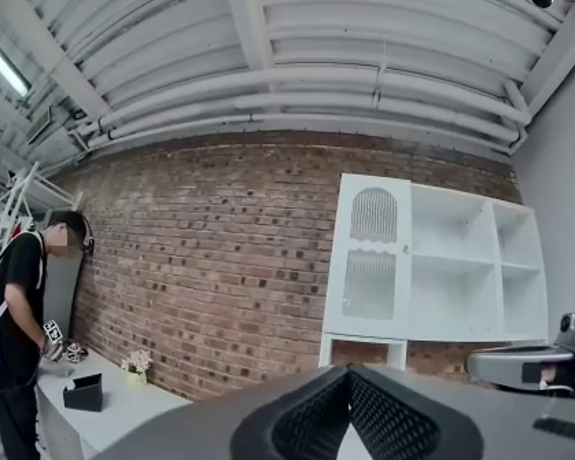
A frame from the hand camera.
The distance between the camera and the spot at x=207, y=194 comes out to 53.5 inches.
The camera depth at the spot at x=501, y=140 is 33.7 inches.
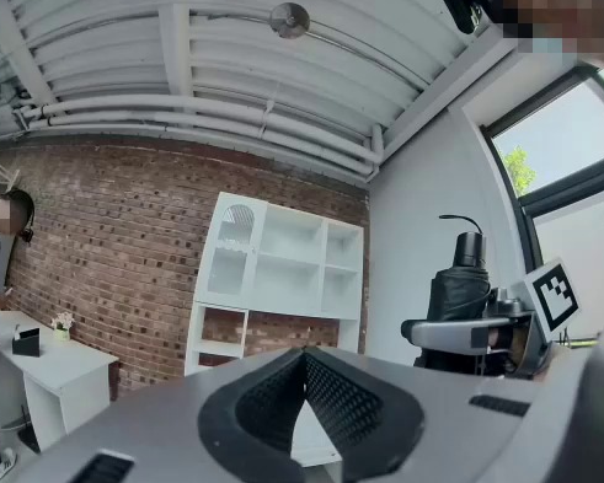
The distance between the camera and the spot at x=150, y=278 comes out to 39.3 inches.
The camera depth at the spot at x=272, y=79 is 44.6 inches.
